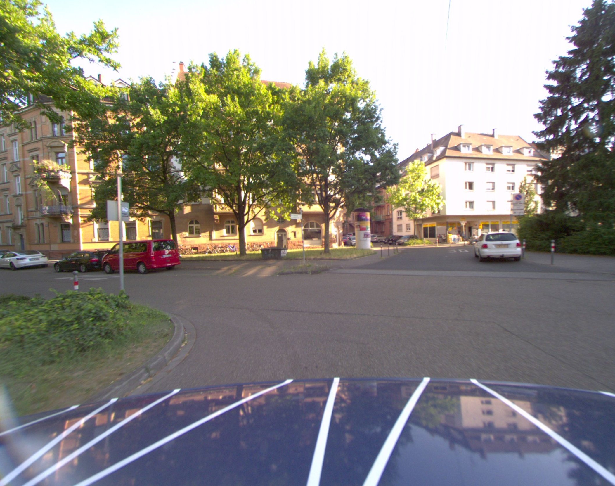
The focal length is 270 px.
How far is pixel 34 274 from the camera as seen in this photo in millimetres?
20363

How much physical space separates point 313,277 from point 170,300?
5.57 m

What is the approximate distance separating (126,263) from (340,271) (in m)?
12.7

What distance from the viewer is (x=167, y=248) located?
54.8ft

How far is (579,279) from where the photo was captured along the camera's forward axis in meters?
7.50

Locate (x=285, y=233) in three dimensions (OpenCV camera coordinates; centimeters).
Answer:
(-252, -117, 3328)

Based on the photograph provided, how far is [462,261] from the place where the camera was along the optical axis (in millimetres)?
12399

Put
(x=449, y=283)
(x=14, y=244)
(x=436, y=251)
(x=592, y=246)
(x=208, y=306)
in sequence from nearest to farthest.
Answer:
(x=208, y=306) → (x=449, y=283) → (x=592, y=246) → (x=436, y=251) → (x=14, y=244)

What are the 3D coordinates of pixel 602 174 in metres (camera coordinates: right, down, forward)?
(15.32, -3.56, 12.14)

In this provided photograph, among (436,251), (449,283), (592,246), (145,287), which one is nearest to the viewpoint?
(449,283)

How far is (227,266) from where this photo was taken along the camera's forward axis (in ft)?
57.7

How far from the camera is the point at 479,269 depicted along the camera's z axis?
10193 mm

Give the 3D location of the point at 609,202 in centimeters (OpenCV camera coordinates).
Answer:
(1545, -205, 1196)

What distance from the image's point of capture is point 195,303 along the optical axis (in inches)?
317

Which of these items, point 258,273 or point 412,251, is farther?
point 412,251

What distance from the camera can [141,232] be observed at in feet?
103

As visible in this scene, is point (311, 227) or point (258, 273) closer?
point (258, 273)

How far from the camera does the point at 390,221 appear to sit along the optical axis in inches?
2172

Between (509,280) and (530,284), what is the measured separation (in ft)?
2.31

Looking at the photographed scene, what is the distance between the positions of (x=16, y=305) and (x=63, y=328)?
240 inches

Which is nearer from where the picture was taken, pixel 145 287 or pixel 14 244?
pixel 145 287

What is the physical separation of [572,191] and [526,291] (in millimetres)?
14605

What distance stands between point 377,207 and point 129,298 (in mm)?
57080
